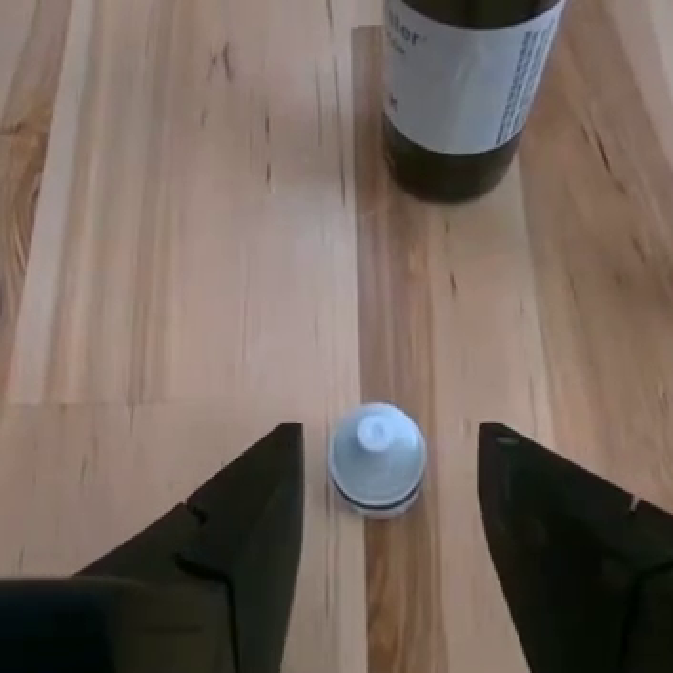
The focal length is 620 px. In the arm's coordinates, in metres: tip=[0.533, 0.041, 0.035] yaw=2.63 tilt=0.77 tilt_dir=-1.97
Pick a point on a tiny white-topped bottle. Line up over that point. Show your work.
Tiny white-topped bottle: at (374, 460)
Going straight down, the gripper lands at: (396, 446)
Gap right in the picture ≈ -0.004 m
Gap up in the picture ≈ -0.006 m
Picture right, in the arm's axes = (cos(yaw), sin(yaw)) = (cos(2.63), sin(2.63)) = (-0.872, 0.490)
Picture up, in the arm's axes = (-sin(yaw), cos(yaw)) = (-0.490, -0.872)
Move = gap right * picture right + gap up * picture up = -0.004 * (-0.872, 0.490) + (-0.006) * (-0.490, -0.872) = (0.006, 0.003) m
Goal = tip + move = (0.533, 0.041) + (0.006, 0.003) = (0.539, 0.044) m
Distance to move = sqrt(0.006^2 + 0.003^2) = 0.007 m
Lined up already (within 0.02 m)? 0.007 < 0.02, so yes
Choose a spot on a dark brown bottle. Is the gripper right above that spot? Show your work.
Dark brown bottle: at (468, 92)
Going straight down, the gripper lands at: (396, 446)
Gap right in the picture ≈ 0.016 m
Gap up in the picture ≈ 0.067 m
Picture right, in the arm's axes = (cos(yaw), sin(yaw)) = (cos(2.63), sin(2.63)) = (-0.872, 0.490)
Picture up, in the arm's axes = (-sin(yaw), cos(yaw)) = (-0.490, -0.872)
Move = gap right * picture right + gap up * picture up = 0.016 * (-0.872, 0.490) + 0.067 * (-0.490, -0.872) = (-0.047, -0.051) m
Goal = tip + move = (0.533, 0.041) + (-0.047, -0.051) = (0.486, -0.010) m
Distance to move = sqrt((-0.047)^2 + (-0.051)^2) = 0.069 m
Lined up (within 0.02 m)? 0.069 >= 0.02, so no
